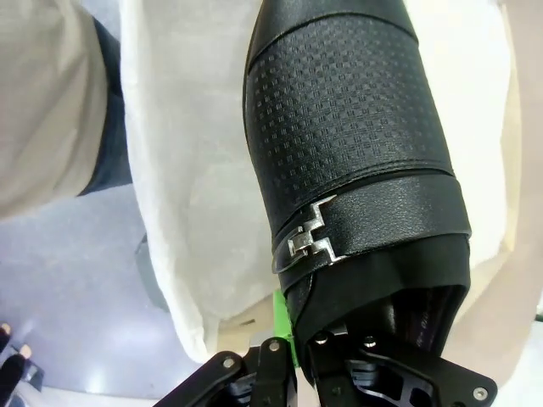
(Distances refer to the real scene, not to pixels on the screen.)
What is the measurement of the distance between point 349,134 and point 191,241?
0.668 ft

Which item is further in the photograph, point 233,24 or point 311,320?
point 233,24

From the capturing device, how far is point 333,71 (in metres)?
0.101

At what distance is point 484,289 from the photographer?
389 mm

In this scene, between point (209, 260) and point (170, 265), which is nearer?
point (170, 265)

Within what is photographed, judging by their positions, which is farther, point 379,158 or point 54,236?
point 54,236

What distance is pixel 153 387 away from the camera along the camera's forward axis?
151.8 centimetres

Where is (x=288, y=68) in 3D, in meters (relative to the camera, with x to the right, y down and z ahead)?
(0.004, -0.058, 0.107)

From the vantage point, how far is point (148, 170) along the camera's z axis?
0.201 metres

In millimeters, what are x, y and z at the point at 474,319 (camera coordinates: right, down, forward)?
(318, 159, 407)

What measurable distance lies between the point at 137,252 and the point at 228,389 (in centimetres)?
88.1

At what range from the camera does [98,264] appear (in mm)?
1273

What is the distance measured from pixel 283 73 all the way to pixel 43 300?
185.7cm

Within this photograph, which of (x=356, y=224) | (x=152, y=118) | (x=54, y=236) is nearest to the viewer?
(x=356, y=224)

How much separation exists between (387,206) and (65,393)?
2424mm

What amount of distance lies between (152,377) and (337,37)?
72.54 inches

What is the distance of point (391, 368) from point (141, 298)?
4.776ft

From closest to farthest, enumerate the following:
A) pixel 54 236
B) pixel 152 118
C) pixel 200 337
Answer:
pixel 152 118
pixel 200 337
pixel 54 236

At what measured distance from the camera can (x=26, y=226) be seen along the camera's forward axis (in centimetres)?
119.7

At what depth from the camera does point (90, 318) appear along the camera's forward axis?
1.363 meters

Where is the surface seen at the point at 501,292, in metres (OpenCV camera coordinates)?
(0.361, 0.117, 0.395)

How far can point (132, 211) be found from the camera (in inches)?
47.55

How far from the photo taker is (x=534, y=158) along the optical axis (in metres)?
0.331
